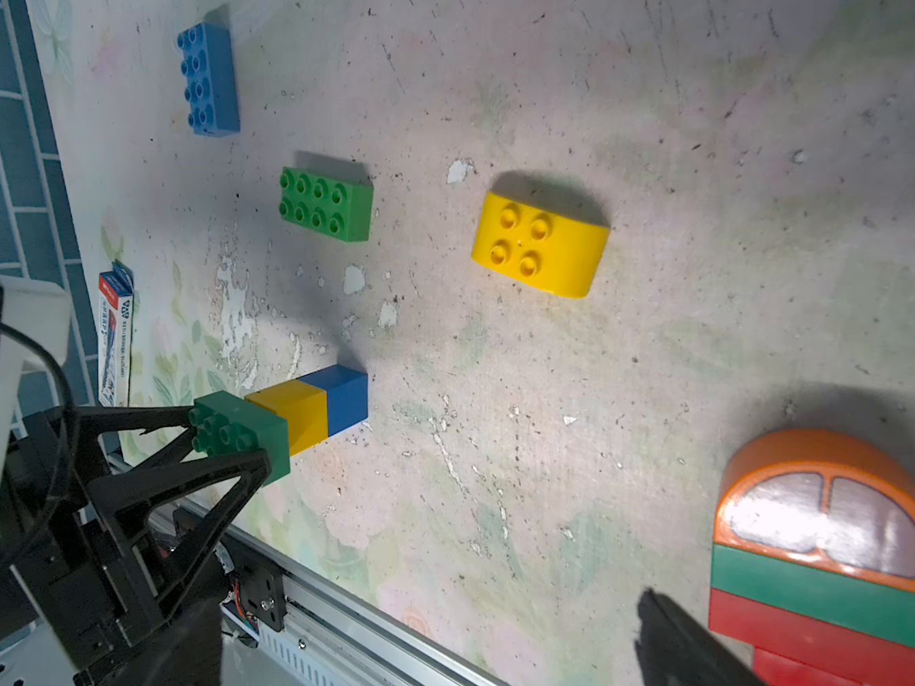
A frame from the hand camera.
Given the green brick at column 324, row 203 and the studded yellow brick at column 546, row 249, the farther one from the lens is the green brick.
Physically, the studded yellow brick at column 546, row 249 is about 5.7 centimeters in length.
